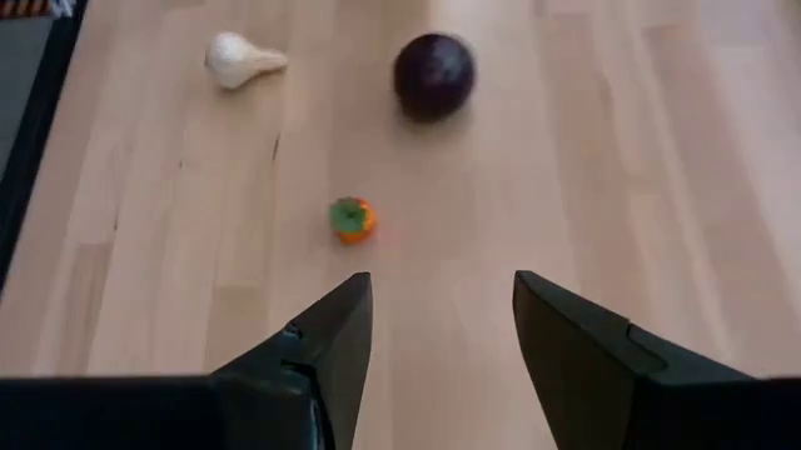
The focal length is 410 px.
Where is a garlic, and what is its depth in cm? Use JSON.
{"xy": [238, 60], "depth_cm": 36.4}
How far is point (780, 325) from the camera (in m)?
0.28
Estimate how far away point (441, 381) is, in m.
0.29
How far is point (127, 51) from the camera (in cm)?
42.0
